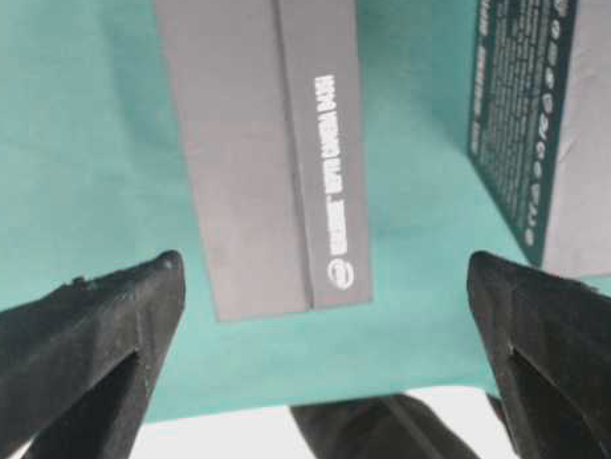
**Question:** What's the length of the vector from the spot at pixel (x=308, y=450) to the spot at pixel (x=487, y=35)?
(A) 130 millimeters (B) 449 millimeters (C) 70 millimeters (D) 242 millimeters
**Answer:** (D)

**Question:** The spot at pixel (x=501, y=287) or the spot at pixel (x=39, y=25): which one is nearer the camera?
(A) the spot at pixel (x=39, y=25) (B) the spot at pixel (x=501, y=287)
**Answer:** (B)

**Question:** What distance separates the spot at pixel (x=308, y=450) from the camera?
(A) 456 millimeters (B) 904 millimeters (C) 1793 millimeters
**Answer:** (A)

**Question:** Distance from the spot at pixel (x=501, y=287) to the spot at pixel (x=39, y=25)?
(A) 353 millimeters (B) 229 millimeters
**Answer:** (B)

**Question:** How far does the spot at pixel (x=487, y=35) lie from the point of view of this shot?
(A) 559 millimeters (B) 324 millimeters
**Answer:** (B)

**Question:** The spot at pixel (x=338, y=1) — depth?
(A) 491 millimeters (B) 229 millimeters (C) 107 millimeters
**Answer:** (B)

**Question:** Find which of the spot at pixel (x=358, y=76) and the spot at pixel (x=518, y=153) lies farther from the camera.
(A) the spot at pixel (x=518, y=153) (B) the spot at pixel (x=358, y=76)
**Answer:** (A)

